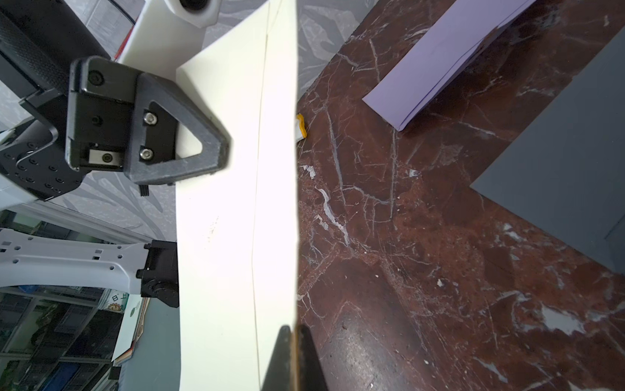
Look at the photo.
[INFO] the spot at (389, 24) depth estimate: 47.8 centimetres
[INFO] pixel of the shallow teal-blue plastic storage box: not in frame
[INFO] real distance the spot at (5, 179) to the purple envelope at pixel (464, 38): 52.9 centimetres
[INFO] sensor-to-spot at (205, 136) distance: 13.1 centimetres
